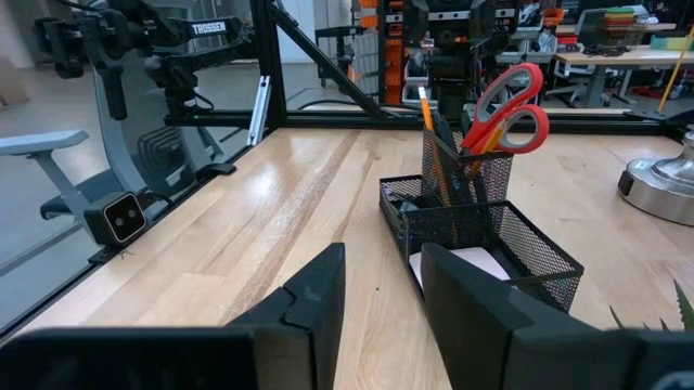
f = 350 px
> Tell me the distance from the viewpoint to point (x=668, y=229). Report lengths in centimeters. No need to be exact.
37 cm from the camera.
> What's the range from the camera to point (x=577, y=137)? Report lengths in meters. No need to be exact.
0.61 m.
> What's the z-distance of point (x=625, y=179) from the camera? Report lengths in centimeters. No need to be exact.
42 cm, roughly.
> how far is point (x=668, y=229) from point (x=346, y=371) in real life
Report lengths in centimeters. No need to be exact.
Roughly 37 cm.
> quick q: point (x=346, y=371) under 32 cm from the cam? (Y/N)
Y.
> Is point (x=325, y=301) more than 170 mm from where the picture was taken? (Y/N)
N.
